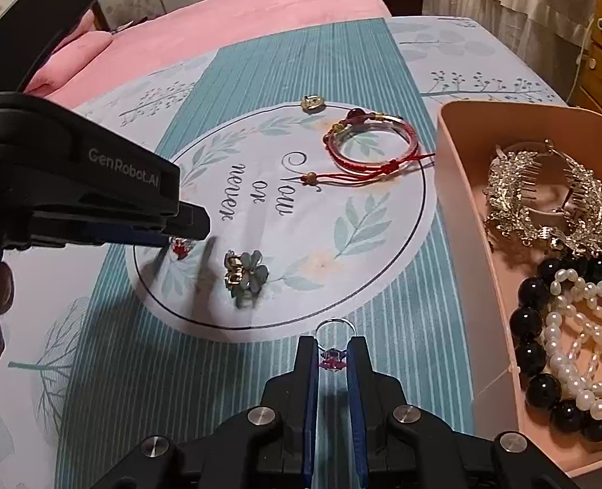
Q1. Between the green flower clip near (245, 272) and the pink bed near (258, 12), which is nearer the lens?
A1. the green flower clip

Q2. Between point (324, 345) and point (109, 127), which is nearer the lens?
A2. point (324, 345)

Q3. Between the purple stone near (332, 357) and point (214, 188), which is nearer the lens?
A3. the purple stone near (332, 357)

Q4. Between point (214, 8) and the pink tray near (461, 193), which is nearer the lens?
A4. the pink tray near (461, 193)

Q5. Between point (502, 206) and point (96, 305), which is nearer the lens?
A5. point (502, 206)

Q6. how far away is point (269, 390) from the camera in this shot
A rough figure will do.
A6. 0.09 metres

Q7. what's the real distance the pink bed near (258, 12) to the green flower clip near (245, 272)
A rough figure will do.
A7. 1.19 metres

